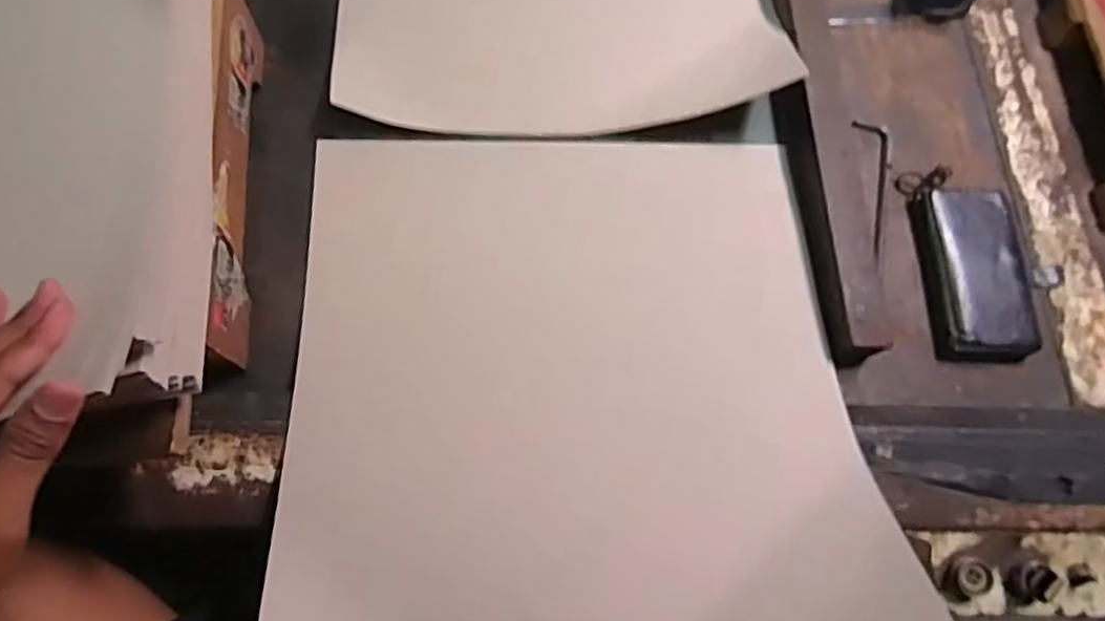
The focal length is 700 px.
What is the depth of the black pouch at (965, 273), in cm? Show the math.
Endpoints: (958, 189), (991, 363)
Physical size ≈ 16.0 cm
Size in pixels = sqrt((991 - 958)^2 + (363 - 189)^2) = 177 px
Distance = focal length * physical size / size in pixels = 700 * 16.0 / 177 = 63.3 cm
